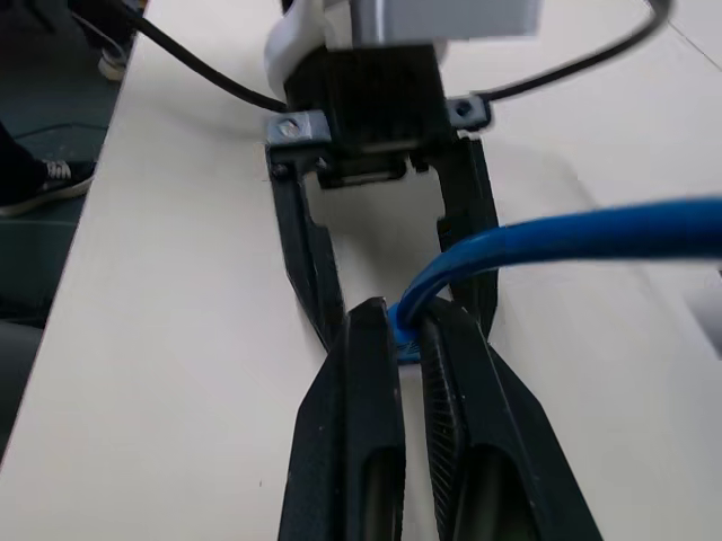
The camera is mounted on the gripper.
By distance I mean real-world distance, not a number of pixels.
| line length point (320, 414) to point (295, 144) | 9.3cm |
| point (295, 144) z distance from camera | 13.6cm |
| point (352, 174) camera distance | 14.2cm |
